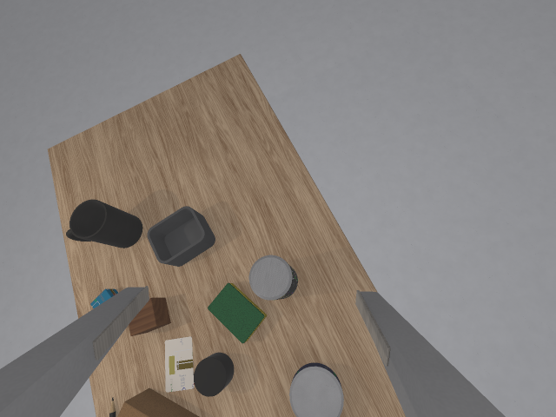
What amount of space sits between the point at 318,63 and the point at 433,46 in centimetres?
72.9

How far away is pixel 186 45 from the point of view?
2055 millimetres

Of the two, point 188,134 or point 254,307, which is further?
point 188,134

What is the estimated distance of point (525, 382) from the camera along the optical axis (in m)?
1.162

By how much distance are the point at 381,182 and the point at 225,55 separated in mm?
1440

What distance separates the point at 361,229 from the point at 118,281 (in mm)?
1184

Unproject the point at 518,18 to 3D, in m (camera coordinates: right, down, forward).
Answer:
(1.512, -1.195, 1.707)

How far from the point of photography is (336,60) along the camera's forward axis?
1.812 m

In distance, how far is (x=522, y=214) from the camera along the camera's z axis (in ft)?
4.471

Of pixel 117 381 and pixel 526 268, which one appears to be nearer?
pixel 117 381

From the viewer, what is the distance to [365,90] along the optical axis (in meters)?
1.710

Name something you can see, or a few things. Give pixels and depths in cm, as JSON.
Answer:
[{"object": "block", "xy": [150, 317], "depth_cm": 48.3}, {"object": "sponge", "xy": [237, 312], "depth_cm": 48.7}, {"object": "mug", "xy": [113, 227], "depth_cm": 51.1}, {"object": "bin", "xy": [181, 237], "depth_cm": 57.2}, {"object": "card", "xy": [179, 364], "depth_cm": 50.0}, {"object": "cylinder", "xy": [213, 374], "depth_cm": 44.8}]

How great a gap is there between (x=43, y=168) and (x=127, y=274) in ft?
6.314

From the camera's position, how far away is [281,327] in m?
0.494

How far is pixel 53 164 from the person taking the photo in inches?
26.98

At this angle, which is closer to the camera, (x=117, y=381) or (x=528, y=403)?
(x=117, y=381)

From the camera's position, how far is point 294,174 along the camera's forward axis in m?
0.582

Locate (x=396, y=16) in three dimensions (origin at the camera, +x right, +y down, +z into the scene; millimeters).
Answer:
(809, -1306, 1849)
